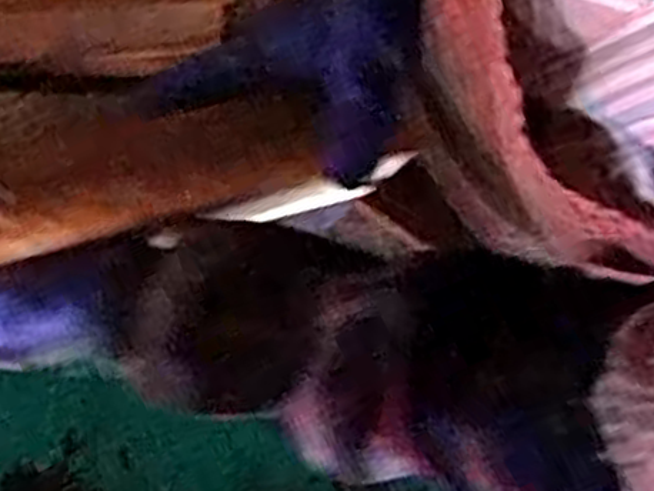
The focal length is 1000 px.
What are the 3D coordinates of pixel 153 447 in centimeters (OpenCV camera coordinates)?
(-10.6, 12.2, 61.0)

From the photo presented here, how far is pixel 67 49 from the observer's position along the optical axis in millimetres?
1449

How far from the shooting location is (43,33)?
4.754ft

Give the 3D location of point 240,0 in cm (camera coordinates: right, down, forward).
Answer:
(-12.9, -36.5, 147.0)

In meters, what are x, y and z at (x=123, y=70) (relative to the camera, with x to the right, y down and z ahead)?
(-0.299, -0.257, 1.440)

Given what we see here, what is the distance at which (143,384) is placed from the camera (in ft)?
1.397

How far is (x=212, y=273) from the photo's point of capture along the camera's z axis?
45.7 centimetres

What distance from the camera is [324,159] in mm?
485

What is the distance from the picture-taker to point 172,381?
1.400 feet

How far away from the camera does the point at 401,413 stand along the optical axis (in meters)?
0.411

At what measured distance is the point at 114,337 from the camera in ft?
1.417

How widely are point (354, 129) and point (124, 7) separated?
108.3 cm

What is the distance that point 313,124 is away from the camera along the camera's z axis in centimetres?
48.1

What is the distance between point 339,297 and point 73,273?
0.386 ft
